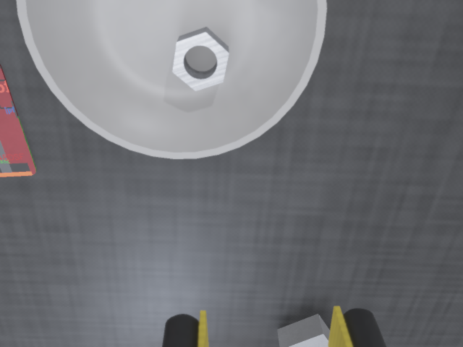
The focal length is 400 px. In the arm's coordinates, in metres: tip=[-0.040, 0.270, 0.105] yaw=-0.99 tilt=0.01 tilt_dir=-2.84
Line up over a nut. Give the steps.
Nut: at (195, 75)
Going straight down, the gripper lands at: (249, 164)
Error right in the image ≈ -0.021 m
Error up in the image ≈ 0.046 m
Image right, in the arm's axes = (cos(yaw), sin(yaw)) = (cos(-0.99), sin(-0.99)) = (0.549, -0.836)
Image up, in the arm's axes = (-sin(yaw), cos(yaw)) = (0.836, 0.549)
Move = error right · image right + error up · image up = -0.021 · (0.549, -0.836) + 0.046 · (0.836, 0.549) = (0.027, 0.043) m
New position = tip + move = (-0.040, 0.270) + (0.027, 0.043) = (-0.013, 0.313) m
Distance to move = √(0.027² + 0.043²) = 0.051 m
Lined up before moving (within 0.02 m)? 0.051 ≥ 0.02, so no
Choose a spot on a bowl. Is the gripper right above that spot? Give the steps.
Bowl: at (137, 81)
Going straight down, the gripper lands at: (249, 164)
Error right in the image ≈ -0.045 m
Error up in the image ≈ 0.043 m
Image right, in the arm's axes = (cos(yaw), sin(yaw)) = (cos(-0.99), sin(-0.99)) = (0.549, -0.836)
Image up, in the arm's axes = (-sin(yaw), cos(yaw)) = (0.836, 0.549)
Move = error right · image right + error up · image up = -0.045 · (0.549, -0.836) + 0.043 · (0.836, 0.549) = (0.011, 0.061) m
New position = tip + move = (-0.040, 0.270) + (0.011, 0.061) = (-0.029, 0.331) m
Distance to move = √(0.011² + 0.061²) = 0.062 m
Lined up (within 0.02 m)? 0.062 ≥ 0.02, so no
